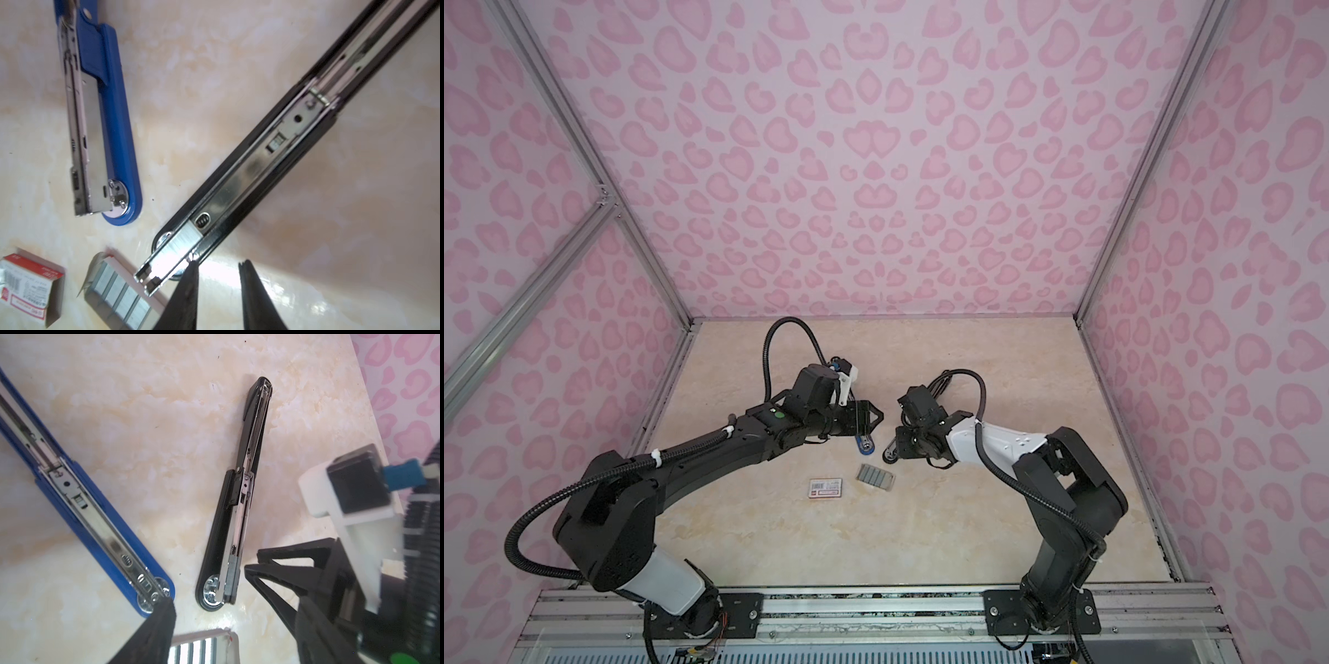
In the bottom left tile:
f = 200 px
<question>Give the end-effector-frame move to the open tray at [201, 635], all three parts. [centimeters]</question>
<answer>3.4 centimetres left, 12.6 centimetres down, 6.2 centimetres forward</answer>
